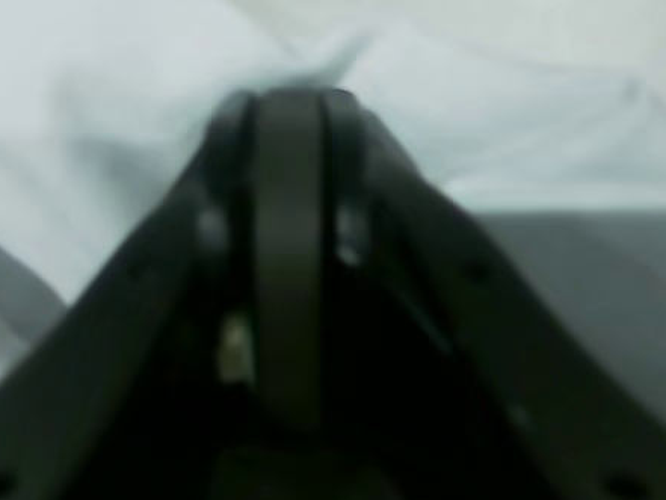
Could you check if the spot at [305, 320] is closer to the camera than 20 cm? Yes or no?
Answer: yes
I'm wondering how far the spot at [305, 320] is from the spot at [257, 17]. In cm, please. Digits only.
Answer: 5.1
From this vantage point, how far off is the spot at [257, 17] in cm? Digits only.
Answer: 12.3
